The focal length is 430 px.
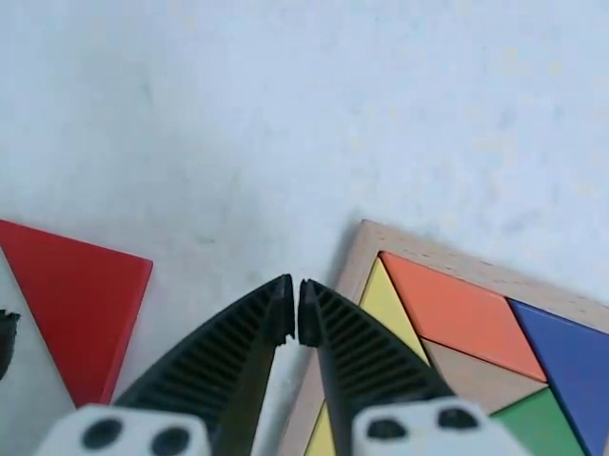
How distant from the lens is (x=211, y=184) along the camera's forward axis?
187 millimetres

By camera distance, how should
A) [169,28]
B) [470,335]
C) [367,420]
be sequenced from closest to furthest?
[367,420] → [470,335] → [169,28]

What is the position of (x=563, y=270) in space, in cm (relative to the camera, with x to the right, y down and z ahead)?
(10.3, 1.7, 17.6)

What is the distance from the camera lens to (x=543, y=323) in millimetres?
168

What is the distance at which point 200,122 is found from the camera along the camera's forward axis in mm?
191

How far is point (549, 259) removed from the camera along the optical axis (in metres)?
0.176

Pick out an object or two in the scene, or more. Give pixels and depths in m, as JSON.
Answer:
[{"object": "square wooden tray", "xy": [365, 238], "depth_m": 0.174}]

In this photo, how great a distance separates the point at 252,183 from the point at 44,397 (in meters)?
0.121

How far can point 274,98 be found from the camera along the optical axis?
0.622ft

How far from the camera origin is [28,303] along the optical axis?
0.178 meters

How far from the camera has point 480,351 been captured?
0.545 feet

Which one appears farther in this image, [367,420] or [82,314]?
[82,314]

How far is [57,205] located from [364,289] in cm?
13.6

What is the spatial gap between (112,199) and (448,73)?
0.513 feet

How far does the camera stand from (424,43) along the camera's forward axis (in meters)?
0.191

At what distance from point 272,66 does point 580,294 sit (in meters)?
0.161

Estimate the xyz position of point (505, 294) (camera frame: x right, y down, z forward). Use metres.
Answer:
(0.076, 0.026, 0.170)

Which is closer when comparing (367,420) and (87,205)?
(367,420)
